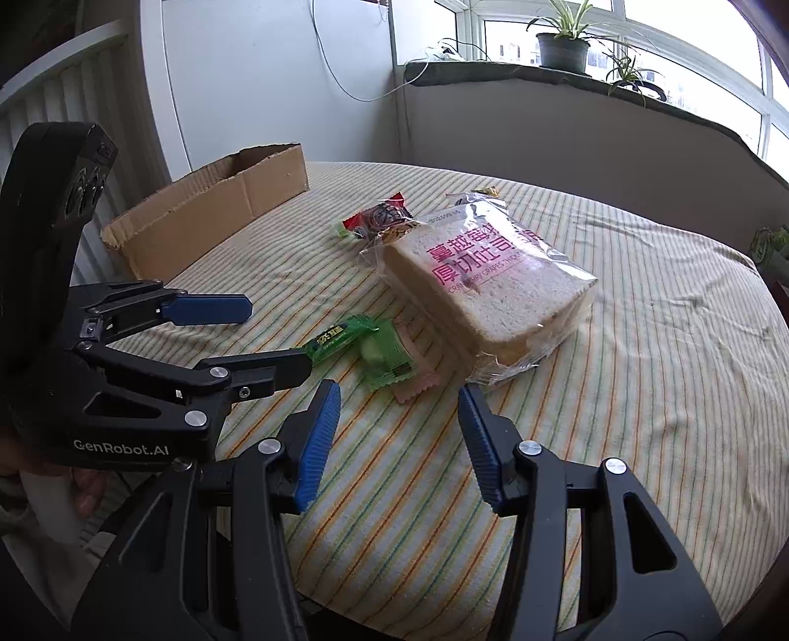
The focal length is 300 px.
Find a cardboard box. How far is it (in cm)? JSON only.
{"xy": [179, 223], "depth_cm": 22.1}
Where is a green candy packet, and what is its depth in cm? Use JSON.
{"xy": [390, 364], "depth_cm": 14.0}
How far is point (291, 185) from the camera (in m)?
0.333
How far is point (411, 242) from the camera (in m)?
0.164
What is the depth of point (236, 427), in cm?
12.6
